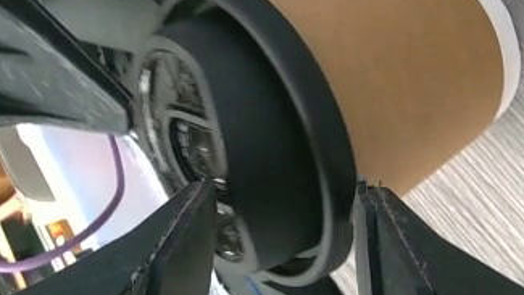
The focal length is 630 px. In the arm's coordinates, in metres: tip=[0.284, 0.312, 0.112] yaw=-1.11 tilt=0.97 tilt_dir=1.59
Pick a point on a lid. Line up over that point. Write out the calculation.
Lid: pixel (263, 139)
Spot straight below the gripper: (285, 198)
Gap right in the picture ≈ -0.005 m
Gap up in the picture ≈ 0.015 m
Picture right, in the arm's axes = (cos(yaw), sin(yaw)) = (cos(-1.11), sin(-1.11)) = (0.445, -0.896)
Picture up, in the arm's axes = (-sin(yaw), cos(yaw)) = (0.896, 0.445)
Move = gap right × picture right + gap up × picture up = -0.005 × (0.445, -0.896) + 0.015 × (0.896, 0.445) = (0.011, 0.011) m
New position = tip + move = (0.284, 0.312) + (0.011, 0.011) = (0.295, 0.323) m
Length of the move = √(0.011² + 0.011²) = 0.016 m
Lined up to begin with (within 0.02 m)? 0.016 < 0.02, so yes
